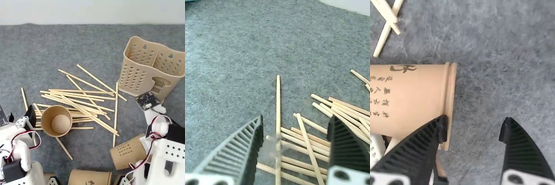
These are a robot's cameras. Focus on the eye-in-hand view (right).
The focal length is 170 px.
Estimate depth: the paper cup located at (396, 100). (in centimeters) 14 cm
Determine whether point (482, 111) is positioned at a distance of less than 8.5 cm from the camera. no
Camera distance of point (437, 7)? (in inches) 6 in
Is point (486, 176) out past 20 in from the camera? no
